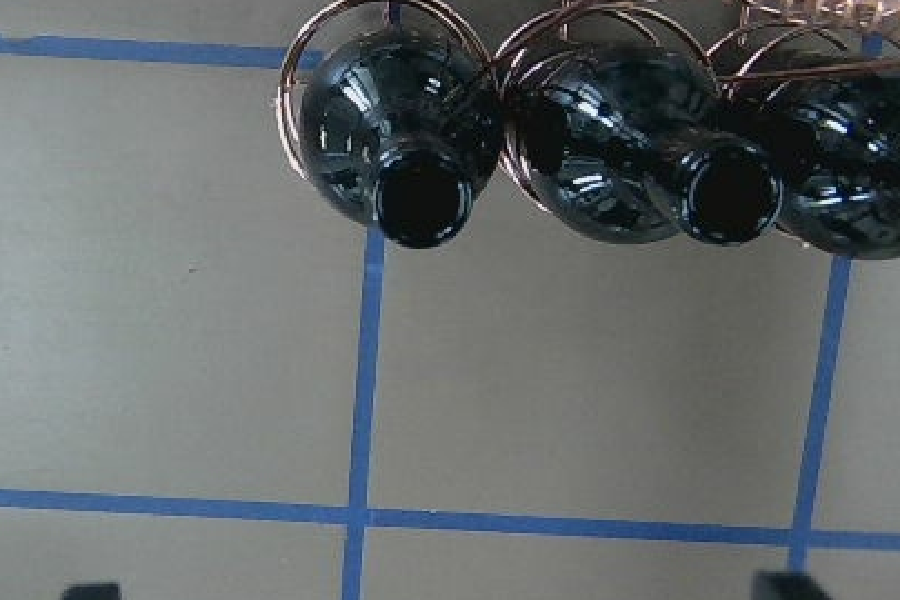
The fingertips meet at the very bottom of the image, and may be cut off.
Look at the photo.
How far is the wine bottle at pixel [401, 110] in front of your fingers, counting only the direction they point?
=> roughly 7.1 in
The wine bottle at pixel [401, 110] - up or down from the tool axis in the wrist image?
=> up
